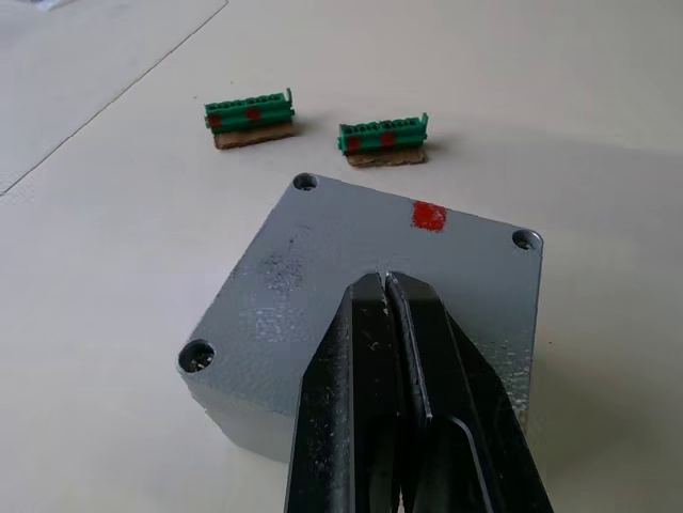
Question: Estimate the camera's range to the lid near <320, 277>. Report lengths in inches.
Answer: 4.3 inches

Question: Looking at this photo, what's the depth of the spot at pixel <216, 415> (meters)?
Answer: 0.108 meters

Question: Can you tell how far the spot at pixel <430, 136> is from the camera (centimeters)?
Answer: 23.2 centimeters

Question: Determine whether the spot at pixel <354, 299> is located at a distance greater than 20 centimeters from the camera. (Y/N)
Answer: N

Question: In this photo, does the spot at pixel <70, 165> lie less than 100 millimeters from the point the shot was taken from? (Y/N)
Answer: N

